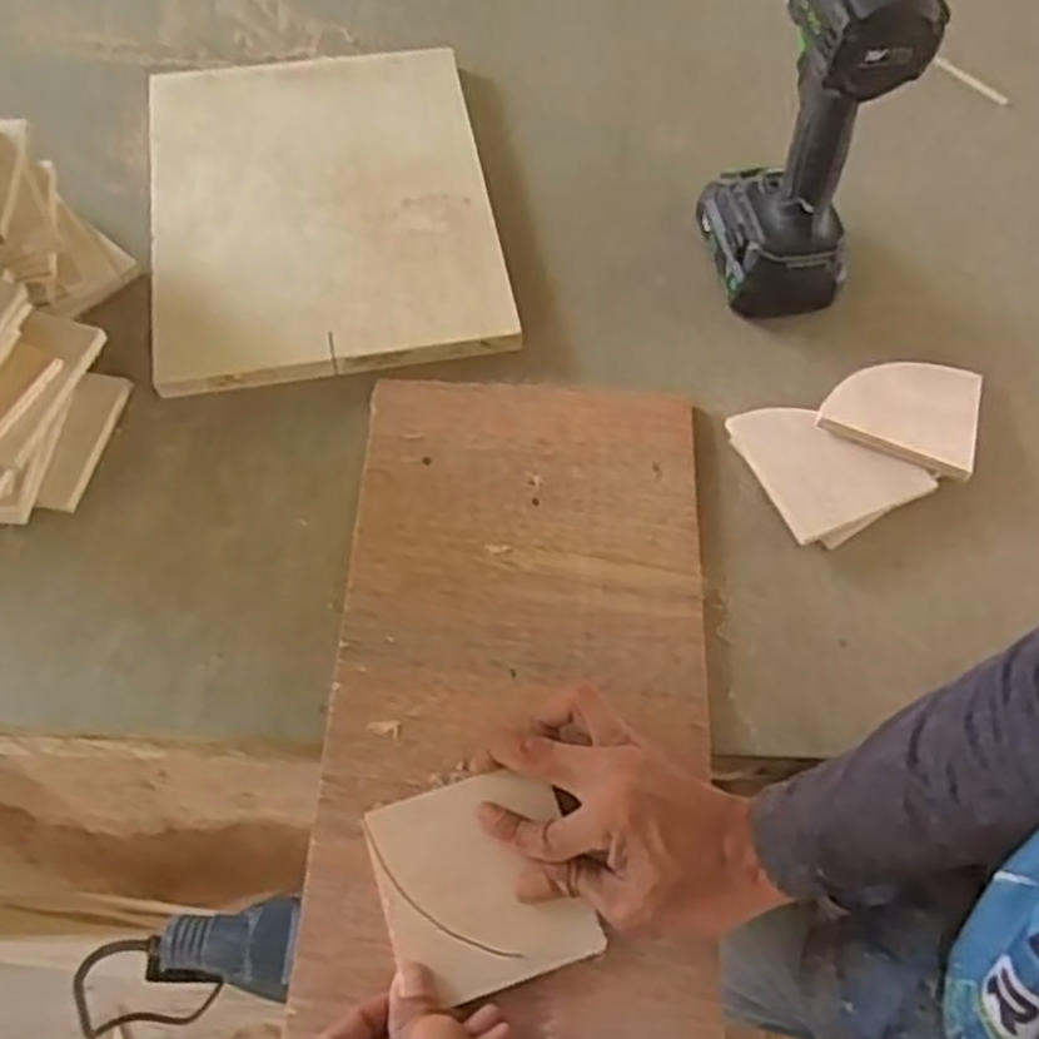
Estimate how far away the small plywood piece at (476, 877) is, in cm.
46.0
